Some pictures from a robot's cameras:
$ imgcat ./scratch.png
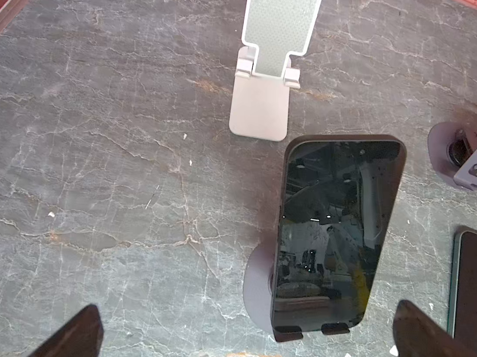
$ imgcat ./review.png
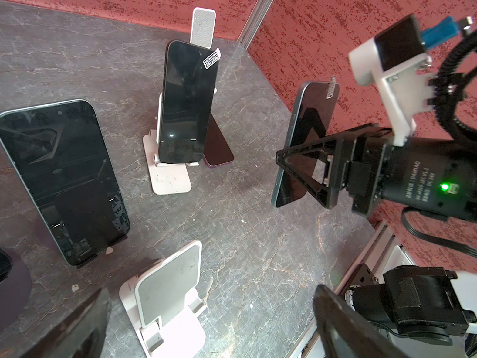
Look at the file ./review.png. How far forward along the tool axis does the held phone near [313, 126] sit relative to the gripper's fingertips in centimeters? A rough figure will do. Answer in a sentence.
Along where the gripper points, the separation between its tips and the held phone near [313, 126] is 18 cm.
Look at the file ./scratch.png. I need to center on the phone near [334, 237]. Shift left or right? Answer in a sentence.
In the photo, the phone near [334, 237] is found to the right of the gripper.
